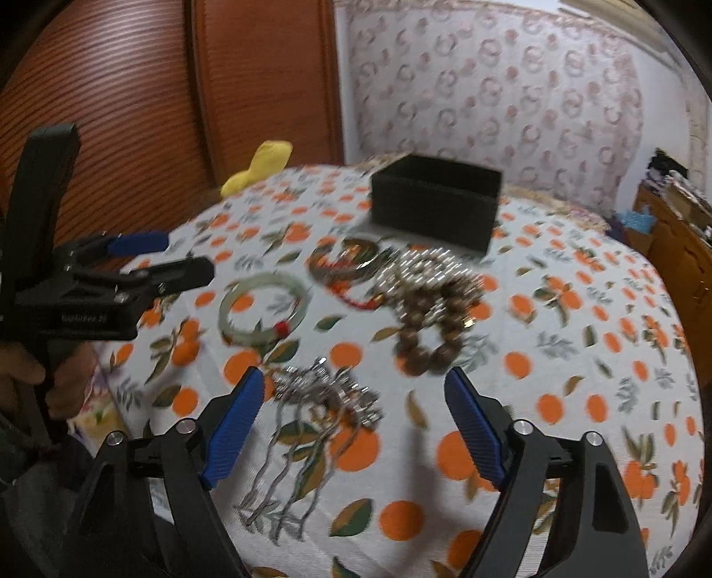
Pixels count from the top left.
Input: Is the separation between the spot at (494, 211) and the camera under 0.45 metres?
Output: yes
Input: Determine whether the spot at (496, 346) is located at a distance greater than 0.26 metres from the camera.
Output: no
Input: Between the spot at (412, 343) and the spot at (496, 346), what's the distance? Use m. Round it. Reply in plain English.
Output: The distance is about 0.06 metres.
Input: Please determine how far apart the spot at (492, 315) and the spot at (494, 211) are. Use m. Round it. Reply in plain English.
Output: Close to 0.09 metres.
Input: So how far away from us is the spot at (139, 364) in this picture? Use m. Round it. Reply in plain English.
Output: Approximately 0.16 metres.
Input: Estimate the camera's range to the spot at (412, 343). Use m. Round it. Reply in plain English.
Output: The camera is 0.16 metres from the spot at (412, 343).
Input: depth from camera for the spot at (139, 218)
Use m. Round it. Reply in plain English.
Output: About 0.60 metres from the camera.
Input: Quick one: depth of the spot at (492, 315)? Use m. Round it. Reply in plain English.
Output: 0.19 metres from the camera.
